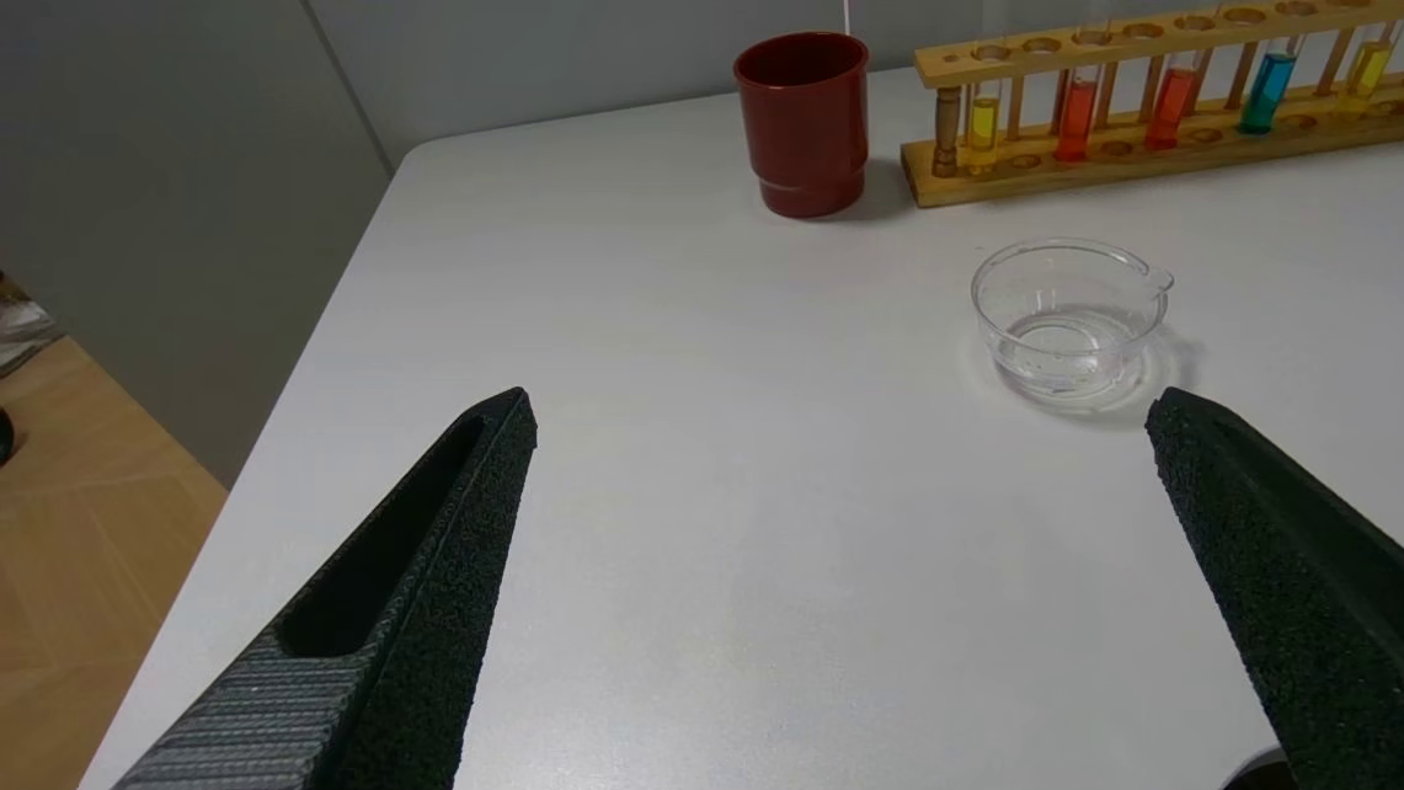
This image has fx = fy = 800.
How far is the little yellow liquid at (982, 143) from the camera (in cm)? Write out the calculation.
Actual size: about 4.4 cm
Endpoints: (981, 172), (984, 97)
Size in the image = sqrt((984 - 981)^2 + (172 - 97)^2) = 75 px
Distance from the camera = focal length * actual size / size in the image = 800 * 4.4 / 75 = 46.9 cm
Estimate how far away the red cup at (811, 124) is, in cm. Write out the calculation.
Actual size: about 7.3 cm
Endpoints: (745, 124), (865, 124)
Size in the image = 865 - 745 = 120 px
Distance from the camera = focal length * actual size / size in the image = 800 * 7.3 / 120 = 48.7 cm
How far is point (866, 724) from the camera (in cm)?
28.4
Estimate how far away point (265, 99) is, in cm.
64.9
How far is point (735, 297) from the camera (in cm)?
45.5
